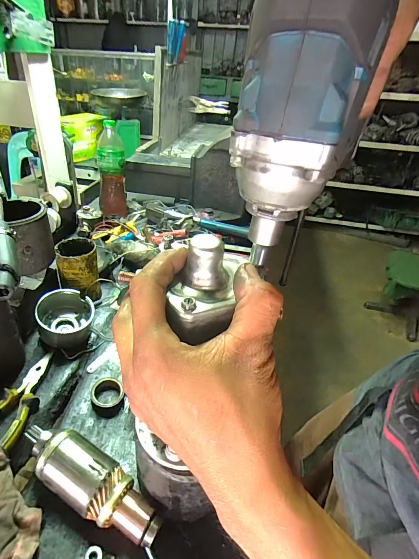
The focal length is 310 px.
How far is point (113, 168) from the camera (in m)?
0.835
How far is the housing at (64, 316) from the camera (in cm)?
52.0
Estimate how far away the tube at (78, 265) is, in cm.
59.5
